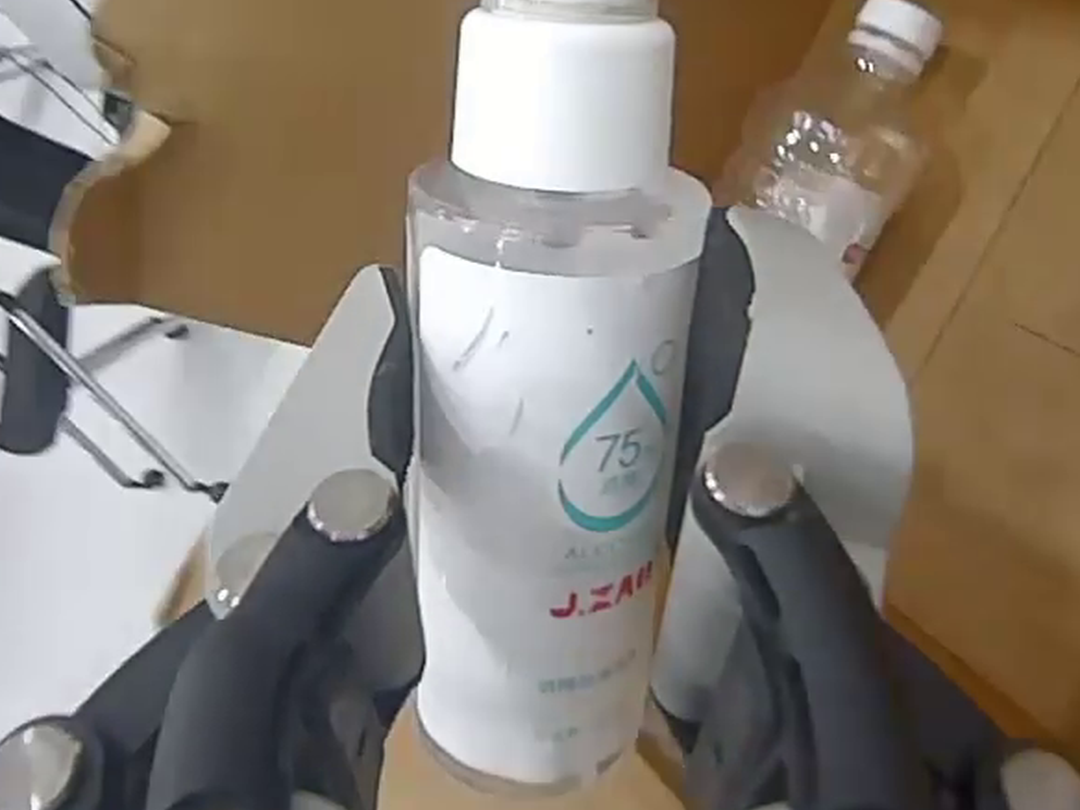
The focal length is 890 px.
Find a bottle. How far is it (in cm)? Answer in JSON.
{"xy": [557, 239], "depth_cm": 10.5}
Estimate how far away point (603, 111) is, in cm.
10.4
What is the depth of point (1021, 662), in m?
0.285
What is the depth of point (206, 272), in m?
0.293
